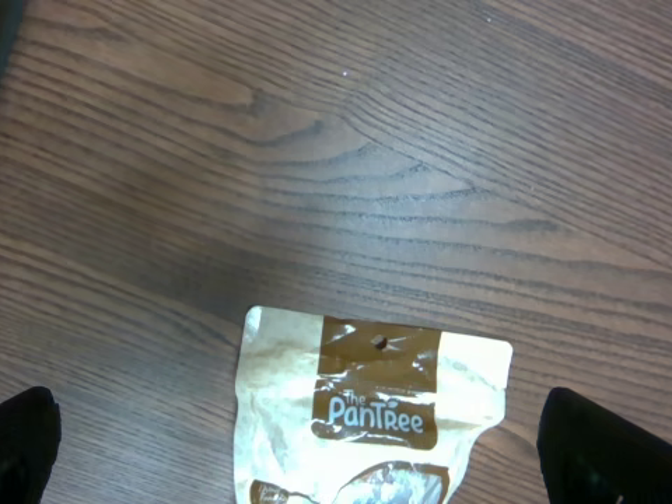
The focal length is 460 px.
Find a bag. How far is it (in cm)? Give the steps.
Position in the image: (373, 398)
Endpoints: (238, 403), (480, 433)
Size in the image = √((480 - 238)² + (433 - 403)²) = 244 px
Physical size ≈ 14.8 cm
Depth = focal length × physical size / size in the image = 460 × 14.8 / 244 = 27.9 cm
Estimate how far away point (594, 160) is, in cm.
25.4
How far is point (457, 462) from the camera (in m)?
0.278
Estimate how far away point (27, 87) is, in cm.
23.4
